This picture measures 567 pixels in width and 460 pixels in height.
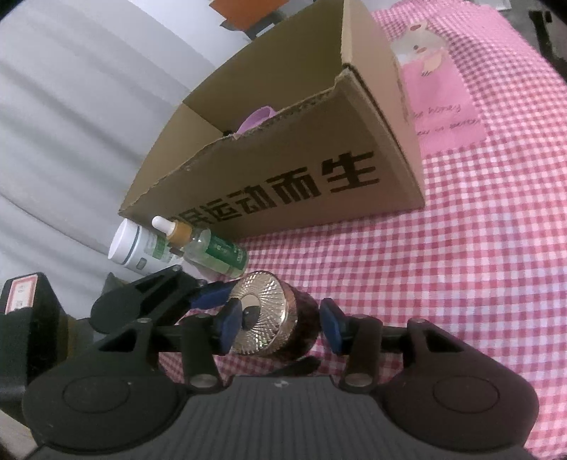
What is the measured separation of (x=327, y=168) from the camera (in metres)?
0.140

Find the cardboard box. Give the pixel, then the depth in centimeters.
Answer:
[284, 177], 15.7 centimeters

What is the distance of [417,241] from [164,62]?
1.565m

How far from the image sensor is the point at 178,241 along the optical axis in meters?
0.208

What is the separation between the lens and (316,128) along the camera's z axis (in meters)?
0.115

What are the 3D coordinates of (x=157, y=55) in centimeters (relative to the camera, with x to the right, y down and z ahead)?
(-67.5, -101.8, 106.9)

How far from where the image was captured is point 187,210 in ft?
0.744

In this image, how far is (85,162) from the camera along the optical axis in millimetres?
930

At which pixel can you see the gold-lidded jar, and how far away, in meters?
[269, 315], 0.121 meters

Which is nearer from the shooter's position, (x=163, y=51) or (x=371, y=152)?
(x=371, y=152)

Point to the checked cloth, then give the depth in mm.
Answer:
(461, 265), 125 mm

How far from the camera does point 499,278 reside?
0.106m

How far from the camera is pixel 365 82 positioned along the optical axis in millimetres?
93

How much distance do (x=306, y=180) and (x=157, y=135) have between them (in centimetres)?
129.5

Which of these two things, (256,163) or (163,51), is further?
(163,51)

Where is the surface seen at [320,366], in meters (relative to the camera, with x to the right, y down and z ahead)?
(0.024, 0.076, 0.149)

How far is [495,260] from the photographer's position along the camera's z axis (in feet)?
0.365

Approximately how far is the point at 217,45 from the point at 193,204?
1480 mm

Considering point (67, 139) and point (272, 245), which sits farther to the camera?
point (67, 139)

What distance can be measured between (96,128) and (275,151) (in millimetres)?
1282
